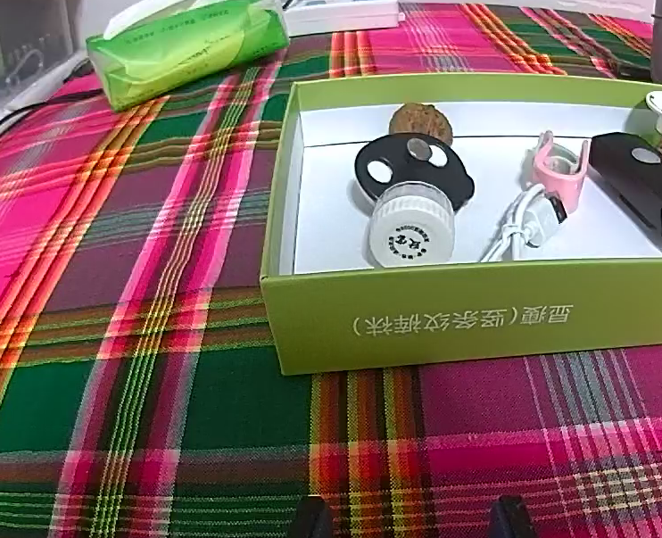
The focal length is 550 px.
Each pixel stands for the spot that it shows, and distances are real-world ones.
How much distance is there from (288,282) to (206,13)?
316mm

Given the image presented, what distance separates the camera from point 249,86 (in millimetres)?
349

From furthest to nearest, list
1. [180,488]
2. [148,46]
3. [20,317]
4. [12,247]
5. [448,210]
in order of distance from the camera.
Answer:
[148,46] → [12,247] → [20,317] → [448,210] → [180,488]

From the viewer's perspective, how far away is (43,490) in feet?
0.444

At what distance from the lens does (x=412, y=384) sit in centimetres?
15.0

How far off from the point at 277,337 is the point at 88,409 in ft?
0.223

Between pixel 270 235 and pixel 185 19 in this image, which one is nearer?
pixel 270 235

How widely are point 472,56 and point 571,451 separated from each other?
0.320m

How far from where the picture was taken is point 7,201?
282 mm

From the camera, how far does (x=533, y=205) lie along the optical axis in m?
0.185

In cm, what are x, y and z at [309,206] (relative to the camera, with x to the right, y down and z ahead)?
(-0.9, -2.5, 22.1)

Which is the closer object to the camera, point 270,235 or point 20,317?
point 270,235

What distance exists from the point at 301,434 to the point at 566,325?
0.259 ft

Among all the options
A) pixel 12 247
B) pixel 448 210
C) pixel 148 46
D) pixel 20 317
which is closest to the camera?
pixel 448 210

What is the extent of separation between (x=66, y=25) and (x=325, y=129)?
0.487m

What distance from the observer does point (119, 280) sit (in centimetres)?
20.4

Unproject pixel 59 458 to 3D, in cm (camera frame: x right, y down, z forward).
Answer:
(-8.3, 5.2, 14.4)

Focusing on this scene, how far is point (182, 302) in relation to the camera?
0.620 feet

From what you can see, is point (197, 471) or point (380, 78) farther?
point (380, 78)

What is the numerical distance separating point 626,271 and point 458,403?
0.191 ft

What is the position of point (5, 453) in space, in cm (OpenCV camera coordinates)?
(-10.7, 5.2, 14.7)

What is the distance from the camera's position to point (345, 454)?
0.135 metres

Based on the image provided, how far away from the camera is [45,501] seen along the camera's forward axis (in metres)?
0.132
